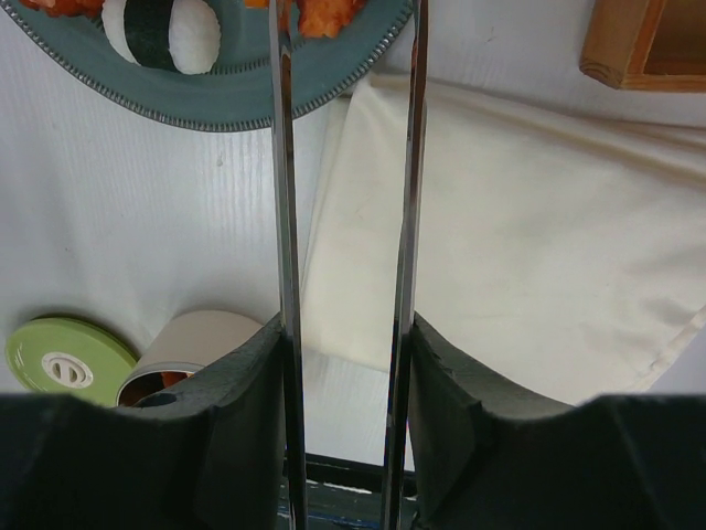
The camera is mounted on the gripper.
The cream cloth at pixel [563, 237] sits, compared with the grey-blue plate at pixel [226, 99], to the right in the photo.
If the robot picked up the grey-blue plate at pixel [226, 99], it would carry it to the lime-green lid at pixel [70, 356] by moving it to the left in the frame.
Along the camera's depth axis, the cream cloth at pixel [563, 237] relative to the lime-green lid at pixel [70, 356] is closer.
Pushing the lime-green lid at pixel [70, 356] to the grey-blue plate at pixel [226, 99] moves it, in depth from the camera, closer
